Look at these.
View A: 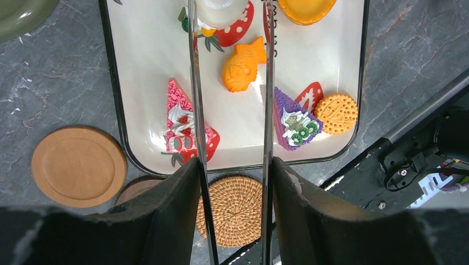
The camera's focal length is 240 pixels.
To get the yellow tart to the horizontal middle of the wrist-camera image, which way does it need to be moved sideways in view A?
left
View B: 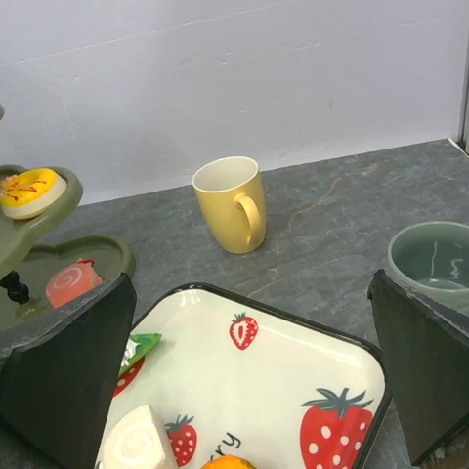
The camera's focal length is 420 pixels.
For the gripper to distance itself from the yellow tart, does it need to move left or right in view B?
right
